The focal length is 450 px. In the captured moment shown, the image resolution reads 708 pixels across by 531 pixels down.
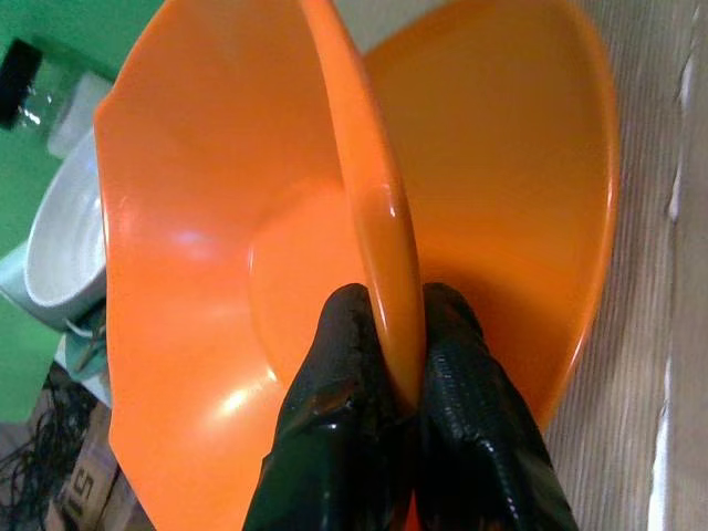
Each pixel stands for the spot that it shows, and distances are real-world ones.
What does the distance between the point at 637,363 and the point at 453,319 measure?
7.7 cm

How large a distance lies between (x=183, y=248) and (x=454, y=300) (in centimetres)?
15.9

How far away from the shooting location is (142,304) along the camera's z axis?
20.1 centimetres

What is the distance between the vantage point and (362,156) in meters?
0.068

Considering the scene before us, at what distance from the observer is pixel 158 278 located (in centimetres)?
20.3

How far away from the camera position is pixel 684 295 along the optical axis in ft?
0.382

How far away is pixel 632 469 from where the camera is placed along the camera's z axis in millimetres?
112

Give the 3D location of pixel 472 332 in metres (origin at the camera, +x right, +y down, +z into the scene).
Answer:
(0.019, 0.011, 0.070)

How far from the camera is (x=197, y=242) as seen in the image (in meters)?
0.203

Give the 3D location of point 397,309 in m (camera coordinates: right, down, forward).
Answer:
(0.006, 0.007, 0.065)

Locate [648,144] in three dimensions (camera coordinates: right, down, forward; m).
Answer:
(0.087, -0.034, 0.133)

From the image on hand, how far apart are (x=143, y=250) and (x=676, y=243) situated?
199 mm

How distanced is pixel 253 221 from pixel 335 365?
0.467ft

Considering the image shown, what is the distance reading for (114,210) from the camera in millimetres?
195

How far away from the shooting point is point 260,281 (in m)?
0.194

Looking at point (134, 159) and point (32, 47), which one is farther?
point (32, 47)

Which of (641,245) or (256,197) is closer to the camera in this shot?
(641,245)

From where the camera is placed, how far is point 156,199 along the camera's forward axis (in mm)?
198

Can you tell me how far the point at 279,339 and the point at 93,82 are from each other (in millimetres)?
440

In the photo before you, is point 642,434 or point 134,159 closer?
point 642,434

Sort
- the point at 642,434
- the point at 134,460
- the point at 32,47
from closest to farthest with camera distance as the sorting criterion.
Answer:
the point at 642,434 < the point at 134,460 < the point at 32,47

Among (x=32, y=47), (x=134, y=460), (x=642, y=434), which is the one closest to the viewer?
(x=642, y=434)

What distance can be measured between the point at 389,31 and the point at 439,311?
20.1cm
